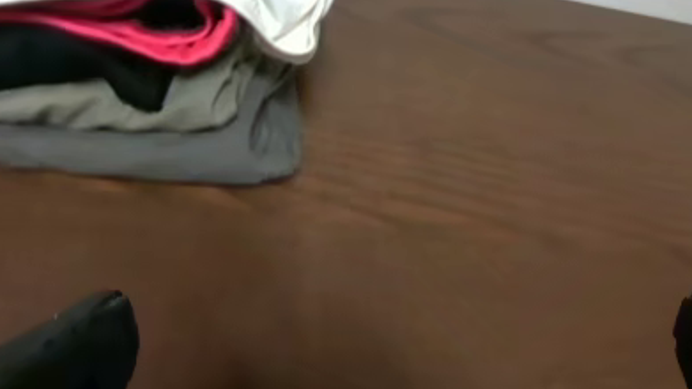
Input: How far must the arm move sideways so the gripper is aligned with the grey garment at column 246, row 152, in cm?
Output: Maybe 8.3 centimetres left.
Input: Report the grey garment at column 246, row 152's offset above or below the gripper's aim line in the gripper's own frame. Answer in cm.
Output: It's 7.4 centimetres down in the gripper's frame.
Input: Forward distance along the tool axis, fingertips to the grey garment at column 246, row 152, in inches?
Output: 7.2 inches ahead.
